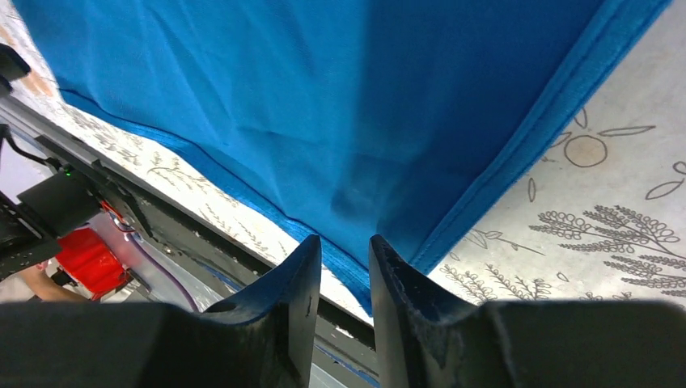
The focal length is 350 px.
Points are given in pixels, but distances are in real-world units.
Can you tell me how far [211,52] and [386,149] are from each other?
0.084m

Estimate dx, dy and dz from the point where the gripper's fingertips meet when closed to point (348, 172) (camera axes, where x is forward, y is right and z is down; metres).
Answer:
(-0.008, 0.002, -0.029)

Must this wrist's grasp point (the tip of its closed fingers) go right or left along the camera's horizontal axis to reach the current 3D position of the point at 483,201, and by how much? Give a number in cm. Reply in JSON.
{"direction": "right", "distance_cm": 4.4}

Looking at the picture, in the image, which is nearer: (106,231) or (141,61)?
(141,61)

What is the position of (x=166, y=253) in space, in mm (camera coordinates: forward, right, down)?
(417, -216, 66)

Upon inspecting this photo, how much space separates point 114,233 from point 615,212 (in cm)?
73.3

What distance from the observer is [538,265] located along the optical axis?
0.118 metres

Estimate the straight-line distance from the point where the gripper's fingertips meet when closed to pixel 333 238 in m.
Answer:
0.028

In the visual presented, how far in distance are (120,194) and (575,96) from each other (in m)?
0.411

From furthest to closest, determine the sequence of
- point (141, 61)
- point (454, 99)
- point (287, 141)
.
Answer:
point (141, 61)
point (287, 141)
point (454, 99)

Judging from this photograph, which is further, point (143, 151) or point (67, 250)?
point (67, 250)

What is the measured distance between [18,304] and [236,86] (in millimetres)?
129

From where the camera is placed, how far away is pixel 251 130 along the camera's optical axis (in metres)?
0.160

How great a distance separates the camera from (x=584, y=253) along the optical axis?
10.5 cm

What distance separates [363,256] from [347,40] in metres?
0.101

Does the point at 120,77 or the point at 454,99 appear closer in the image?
the point at 454,99

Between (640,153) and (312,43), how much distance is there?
0.093m

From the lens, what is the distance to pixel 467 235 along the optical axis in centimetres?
12.8

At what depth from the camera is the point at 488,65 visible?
8.5 cm

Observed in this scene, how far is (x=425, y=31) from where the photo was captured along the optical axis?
89 millimetres

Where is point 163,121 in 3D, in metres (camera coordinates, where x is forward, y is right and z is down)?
(0.204, -0.107, -0.045)

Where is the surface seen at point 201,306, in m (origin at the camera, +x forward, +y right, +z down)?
(0.524, -0.218, 0.164)

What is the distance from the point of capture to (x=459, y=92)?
0.094 metres

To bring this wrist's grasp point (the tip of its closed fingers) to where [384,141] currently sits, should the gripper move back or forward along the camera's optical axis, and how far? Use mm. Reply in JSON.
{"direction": "back", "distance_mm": 29}

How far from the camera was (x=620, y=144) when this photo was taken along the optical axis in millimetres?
81

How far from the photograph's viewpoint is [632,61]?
0.071 meters

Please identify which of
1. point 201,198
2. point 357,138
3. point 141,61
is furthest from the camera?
point 201,198
